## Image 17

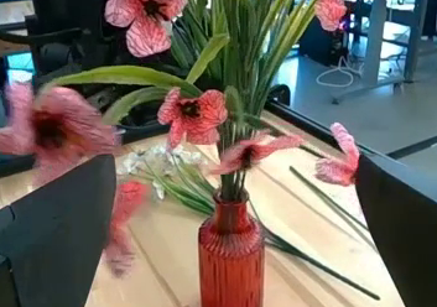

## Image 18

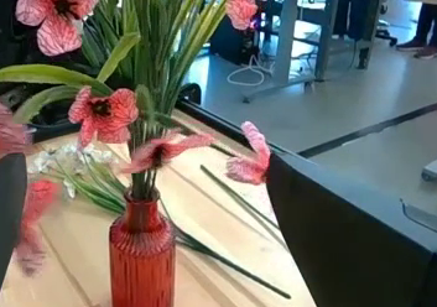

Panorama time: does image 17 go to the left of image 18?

Yes

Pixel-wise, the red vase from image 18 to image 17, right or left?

Right

